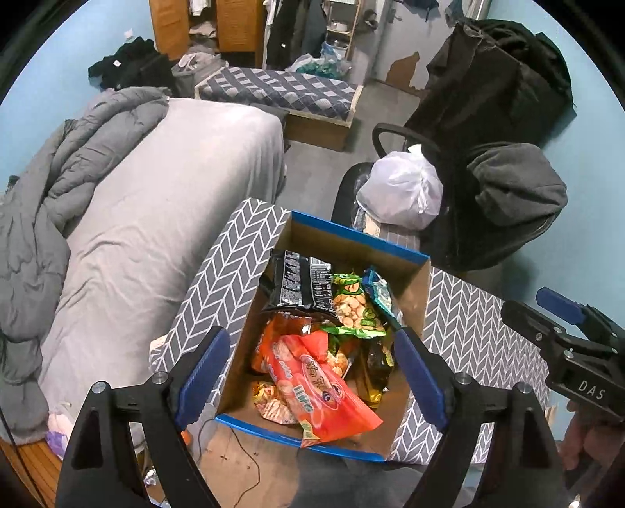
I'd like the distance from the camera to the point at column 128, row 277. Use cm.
62.3 cm.
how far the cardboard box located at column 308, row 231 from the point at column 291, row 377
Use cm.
21.7 cm.
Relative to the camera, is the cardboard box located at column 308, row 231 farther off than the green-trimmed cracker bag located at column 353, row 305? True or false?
True.
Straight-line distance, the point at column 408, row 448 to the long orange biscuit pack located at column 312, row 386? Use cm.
27.7 cm.
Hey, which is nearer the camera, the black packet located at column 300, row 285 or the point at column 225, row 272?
The black packet located at column 300, row 285.
